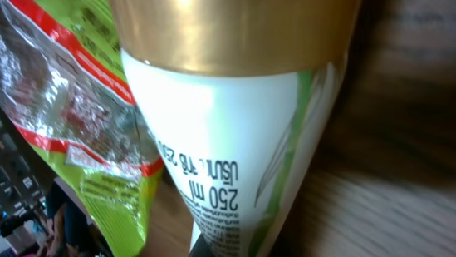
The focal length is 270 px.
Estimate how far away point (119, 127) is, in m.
0.139
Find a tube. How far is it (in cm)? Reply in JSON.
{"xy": [234, 45], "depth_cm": 4.8}
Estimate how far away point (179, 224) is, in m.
0.219
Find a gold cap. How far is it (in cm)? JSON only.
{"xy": [229, 28], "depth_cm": 4.7}
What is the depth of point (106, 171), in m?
0.160
